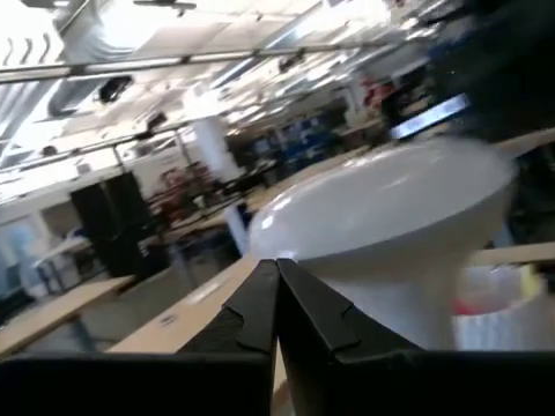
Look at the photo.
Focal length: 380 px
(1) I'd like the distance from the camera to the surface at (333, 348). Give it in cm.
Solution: Roughly 6.0cm.
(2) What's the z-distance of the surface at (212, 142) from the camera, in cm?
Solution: Roughly 470.0cm.
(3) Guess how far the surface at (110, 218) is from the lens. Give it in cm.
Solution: Roughly 354.9cm.
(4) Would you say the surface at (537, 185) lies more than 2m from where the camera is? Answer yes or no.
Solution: Yes.
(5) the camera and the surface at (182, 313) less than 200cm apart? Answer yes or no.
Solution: Yes.
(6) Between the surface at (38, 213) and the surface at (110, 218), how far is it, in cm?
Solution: Roughly 173.5cm.
